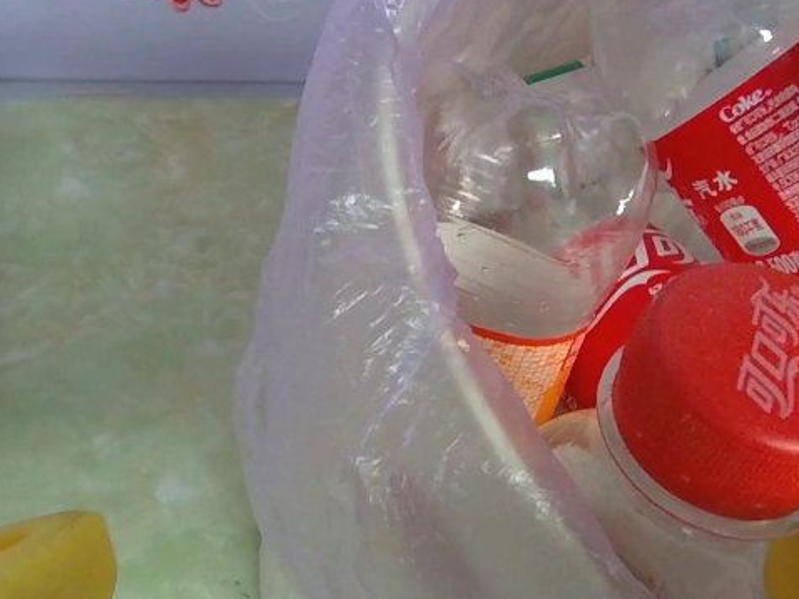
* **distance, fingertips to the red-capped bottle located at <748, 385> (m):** 0.05
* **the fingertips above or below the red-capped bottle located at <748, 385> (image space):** below
